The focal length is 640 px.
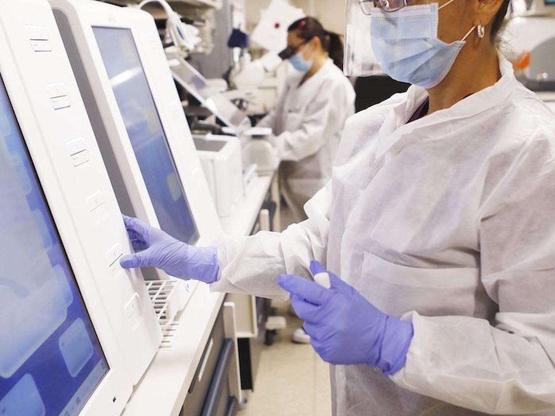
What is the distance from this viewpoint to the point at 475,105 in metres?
1.01

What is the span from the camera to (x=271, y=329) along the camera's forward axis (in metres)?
3.26

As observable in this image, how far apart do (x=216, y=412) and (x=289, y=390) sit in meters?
1.34

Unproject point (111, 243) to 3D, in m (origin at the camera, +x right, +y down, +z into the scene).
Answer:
(-0.27, 0.06, 1.05)

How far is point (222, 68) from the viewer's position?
4.43 m

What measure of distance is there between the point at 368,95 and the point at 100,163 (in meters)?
3.68

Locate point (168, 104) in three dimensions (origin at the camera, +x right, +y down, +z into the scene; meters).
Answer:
(-0.27, -0.25, 1.58)

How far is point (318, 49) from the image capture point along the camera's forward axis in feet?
11.4

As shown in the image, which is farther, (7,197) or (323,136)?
(323,136)

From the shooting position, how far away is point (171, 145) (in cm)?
154

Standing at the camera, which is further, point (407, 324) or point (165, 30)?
point (165, 30)

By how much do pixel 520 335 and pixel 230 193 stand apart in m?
1.34

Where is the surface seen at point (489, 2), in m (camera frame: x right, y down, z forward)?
(0.35, -0.34, 1.04)

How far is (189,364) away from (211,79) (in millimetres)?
3332

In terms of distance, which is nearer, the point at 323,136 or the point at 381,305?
the point at 381,305

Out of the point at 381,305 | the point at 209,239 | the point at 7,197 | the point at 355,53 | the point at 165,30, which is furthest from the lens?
the point at 165,30

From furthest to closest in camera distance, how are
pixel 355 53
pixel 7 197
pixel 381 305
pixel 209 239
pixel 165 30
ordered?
pixel 165 30 > pixel 209 239 > pixel 355 53 > pixel 381 305 > pixel 7 197

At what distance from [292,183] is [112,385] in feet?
8.78

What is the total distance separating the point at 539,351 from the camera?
88 centimetres

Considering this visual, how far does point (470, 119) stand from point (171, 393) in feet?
2.09

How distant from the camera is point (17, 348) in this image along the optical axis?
2.52ft

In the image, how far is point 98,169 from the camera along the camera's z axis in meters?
1.05

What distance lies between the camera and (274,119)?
377 cm
